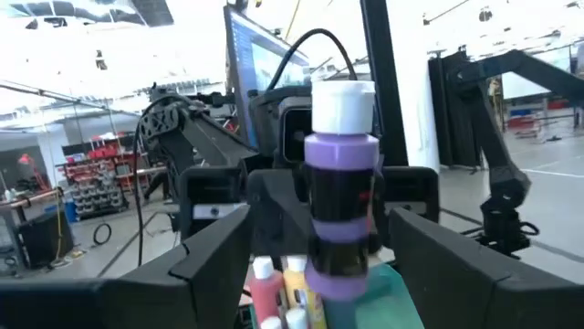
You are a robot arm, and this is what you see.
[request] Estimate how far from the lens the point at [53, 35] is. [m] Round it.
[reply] 4.4
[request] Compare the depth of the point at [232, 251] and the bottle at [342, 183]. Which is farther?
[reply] bottle at [342, 183]
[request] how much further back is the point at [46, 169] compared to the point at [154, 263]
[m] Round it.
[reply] 4.4
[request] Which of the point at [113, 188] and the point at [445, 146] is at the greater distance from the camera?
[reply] point at [113, 188]
